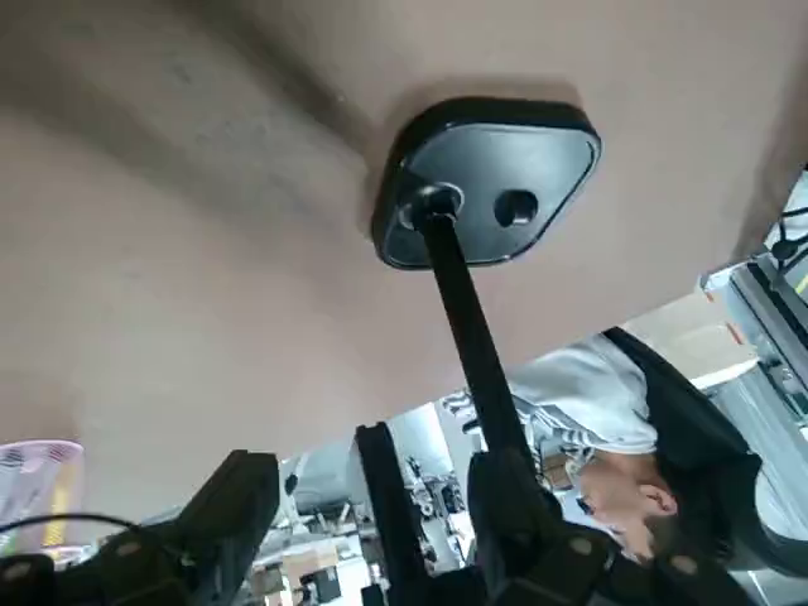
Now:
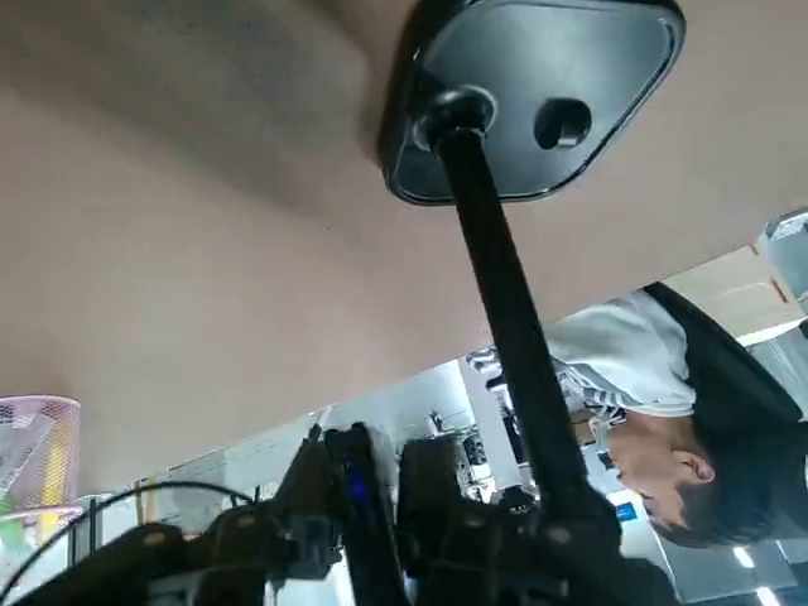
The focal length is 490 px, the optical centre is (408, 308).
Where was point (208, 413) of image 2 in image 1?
[199, 457]
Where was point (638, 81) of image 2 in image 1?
[571, 178]
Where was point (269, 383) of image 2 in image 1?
[259, 426]
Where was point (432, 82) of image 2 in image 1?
[415, 180]
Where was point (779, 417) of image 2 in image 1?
[730, 449]
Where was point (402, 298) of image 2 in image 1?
[385, 346]
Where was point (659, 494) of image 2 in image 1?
[628, 528]
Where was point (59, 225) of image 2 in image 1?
[104, 288]
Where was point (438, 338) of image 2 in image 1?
[417, 382]
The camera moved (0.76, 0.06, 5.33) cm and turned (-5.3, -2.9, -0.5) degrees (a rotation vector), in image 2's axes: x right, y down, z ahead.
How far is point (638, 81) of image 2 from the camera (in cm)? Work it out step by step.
Same point in image 1: (571, 178)
Lens distortion: small
Without the rotation = (571, 178) rotated by (5.3, 2.9, 0.5) degrees = (606, 127)
Disparity in y = 127 − 81 = 46 px
Pixels from centre = 127 − 308 = -181 px
Depth = (focal length × move down − pixels from centre × move ahead) ÷ disparity = (490 × 0.06 − (-181) × 5.33) ÷ 46 = (29.4 − (-964.73)) ÷ 46 = 994.13 ÷ 46 = 21.6 cm
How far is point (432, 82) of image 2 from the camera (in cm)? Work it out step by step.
Same point in image 1: (415, 180)
Lens distortion: small
Without the rotation = (415, 180) rotated by (5.3, 2.9, 0.5) degrees = (442, 130)
Disparity in y = 130 − 82 = 48 px
Pixels from centre = 130 − 308 = -178 px
Depth = (focal length × move down − pixels from centre × move ahead) ÷ disparity = (490 × 0.06 − (-178) × 5.33) ÷ 48 = (29.4 − (-948.74)) ÷ 48 = 978.14 ÷ 48 = 20.4 cm
